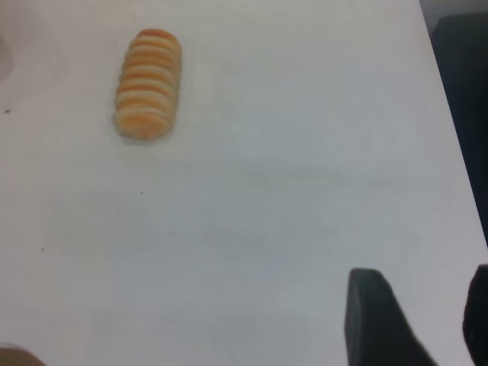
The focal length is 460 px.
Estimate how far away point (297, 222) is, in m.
0.477
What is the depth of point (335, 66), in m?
0.595
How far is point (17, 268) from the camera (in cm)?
42.3
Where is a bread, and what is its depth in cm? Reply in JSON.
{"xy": [147, 85], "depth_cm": 49.5}
